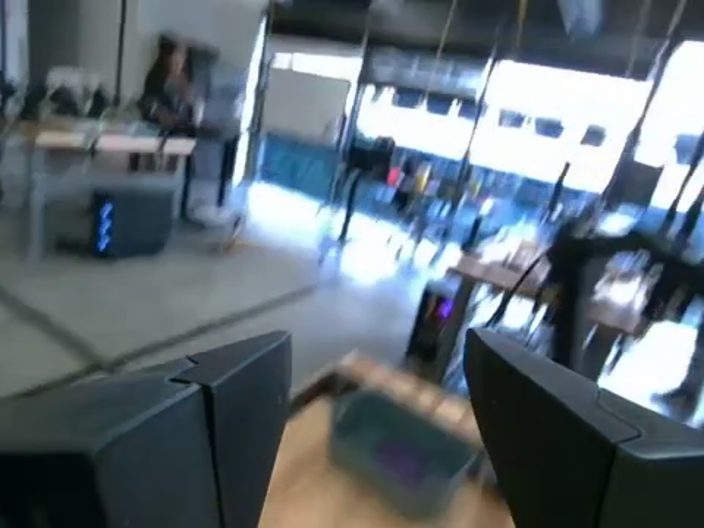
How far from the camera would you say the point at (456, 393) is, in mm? 2464 millimeters.
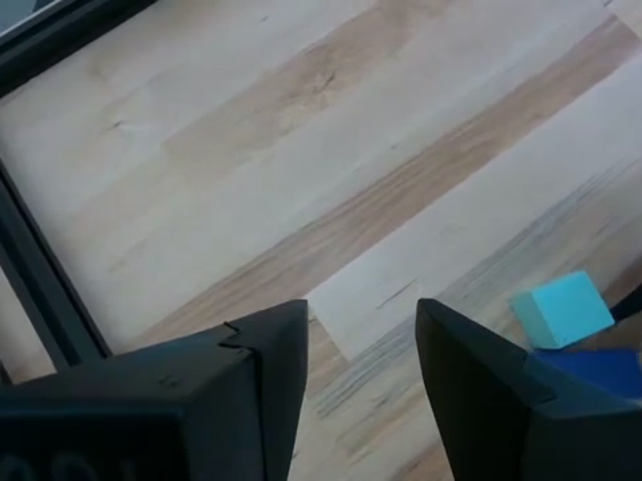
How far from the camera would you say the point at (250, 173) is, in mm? 260 millimeters.
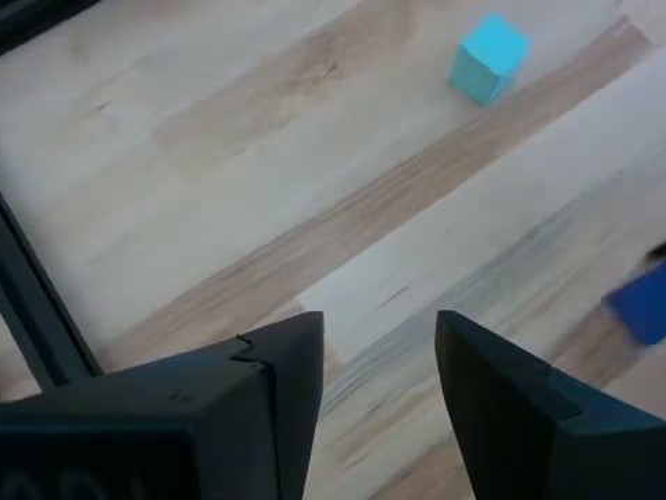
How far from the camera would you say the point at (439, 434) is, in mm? 223 millimeters.
